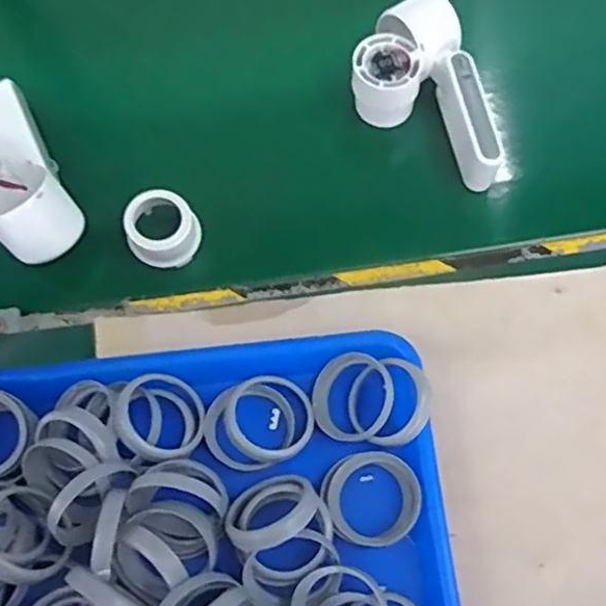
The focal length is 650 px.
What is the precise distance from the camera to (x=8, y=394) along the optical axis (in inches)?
17.63

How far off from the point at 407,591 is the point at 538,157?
0.59 metres

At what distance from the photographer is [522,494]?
1.393 feet

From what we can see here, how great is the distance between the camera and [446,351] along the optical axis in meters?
0.47

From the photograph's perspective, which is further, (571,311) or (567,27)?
(567,27)

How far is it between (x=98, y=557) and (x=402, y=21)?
0.45m

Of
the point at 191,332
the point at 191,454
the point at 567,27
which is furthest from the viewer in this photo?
the point at 567,27

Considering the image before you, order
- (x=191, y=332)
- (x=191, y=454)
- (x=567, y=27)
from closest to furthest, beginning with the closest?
(x=191, y=454), (x=191, y=332), (x=567, y=27)

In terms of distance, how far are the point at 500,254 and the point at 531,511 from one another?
0.20 metres

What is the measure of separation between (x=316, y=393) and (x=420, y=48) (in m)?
0.29

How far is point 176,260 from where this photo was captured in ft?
1.68

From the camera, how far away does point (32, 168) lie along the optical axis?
0.54 m

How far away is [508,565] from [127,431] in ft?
0.87

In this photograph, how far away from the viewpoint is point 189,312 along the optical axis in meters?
0.49

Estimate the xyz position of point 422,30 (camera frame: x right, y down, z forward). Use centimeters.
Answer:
(9.7, -21.2, 54.2)

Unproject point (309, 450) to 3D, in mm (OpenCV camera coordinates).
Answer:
(5, 100, 430)

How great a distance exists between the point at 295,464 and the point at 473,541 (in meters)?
0.13

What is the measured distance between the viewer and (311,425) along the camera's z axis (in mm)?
437

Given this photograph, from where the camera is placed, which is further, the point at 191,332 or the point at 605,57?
the point at 605,57

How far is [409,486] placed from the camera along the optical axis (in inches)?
16.20

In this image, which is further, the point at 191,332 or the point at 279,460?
the point at 191,332

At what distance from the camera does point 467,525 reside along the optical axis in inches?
16.57

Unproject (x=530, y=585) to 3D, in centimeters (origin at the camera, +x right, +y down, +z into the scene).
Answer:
(15.0, 18.7, 39.9)
